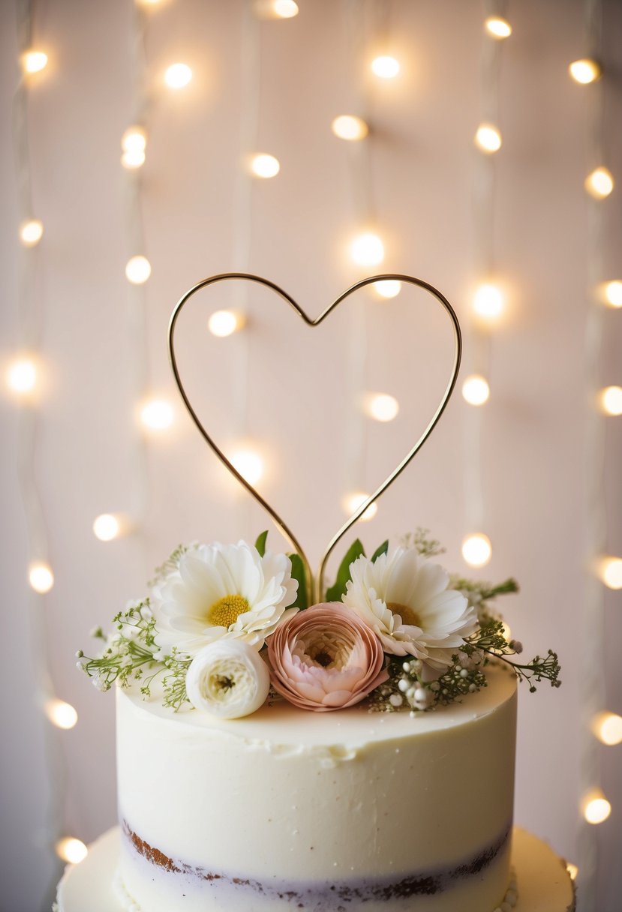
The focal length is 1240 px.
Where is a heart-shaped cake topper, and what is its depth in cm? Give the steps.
Position in the image: (317, 322)
Edge pixels: (322, 311), (322, 595)
Apparent size = 595 − 311 = 284 px
True size ≈ 11.7 cm
Distance from the camera = focal length × true size ÷ apparent size = 1240 × 11.7 ÷ 284 = 51.1 cm
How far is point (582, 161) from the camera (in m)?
0.624
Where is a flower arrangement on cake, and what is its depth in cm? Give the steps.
Position in the image: (304, 646)
Edge pixels: (77, 653), (552, 653)
Apparent size = 552 − 77 = 475 px
True size ≈ 18.5 cm
Distance from the camera = focal length × true size ÷ apparent size = 1240 × 18.5 ÷ 475 = 48.3 cm
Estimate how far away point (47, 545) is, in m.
0.663
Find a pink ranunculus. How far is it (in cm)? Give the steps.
Position in the image: (326, 658)
Edge pixels: (268, 655), (383, 661)
Apparent size = √((383 − 268)² + (661 − 655)²) = 115 px
True size ≈ 4.4 cm
Distance from the camera = focal length × true size ÷ apparent size = 1240 × 4.4 ÷ 115 = 47.4 cm
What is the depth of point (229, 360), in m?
0.649
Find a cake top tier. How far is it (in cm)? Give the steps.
Position in the image: (339, 722)
Edge pixels: (118, 697), (512, 697)
Apparent size = 512 − 118 = 394 px
True size ≈ 14.7 cm
Distance from the camera = focal length × true size ÷ apparent size = 1240 × 14.7 ÷ 394 = 46.3 cm
